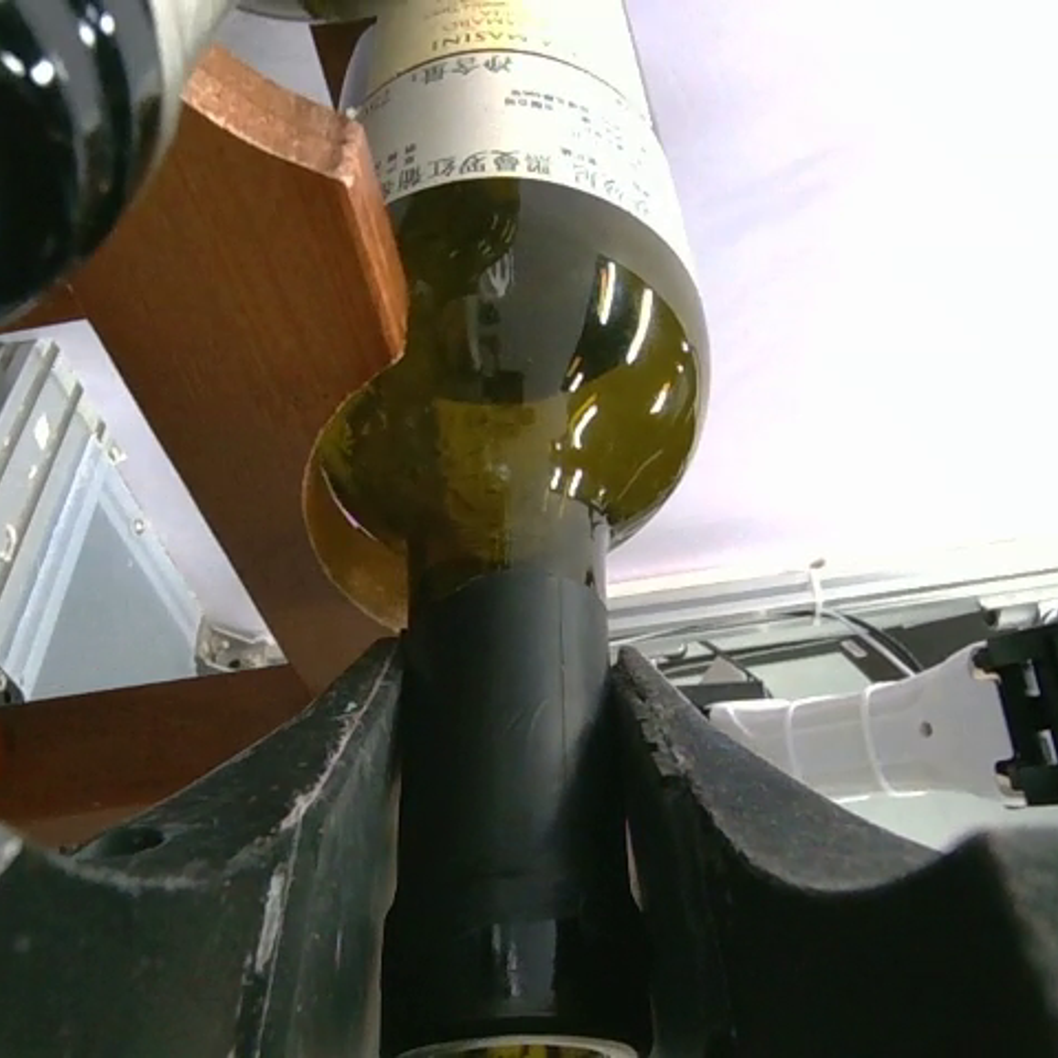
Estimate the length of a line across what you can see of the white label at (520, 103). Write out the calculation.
Actual span ≈ 4.9 cm
Edges: (373, 71), (653, 133)
Span in pixels = √((653 - 373)² + (133 - 71)²) = 287 px
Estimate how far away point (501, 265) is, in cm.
13.6
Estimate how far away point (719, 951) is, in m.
0.067
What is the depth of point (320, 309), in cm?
11.7
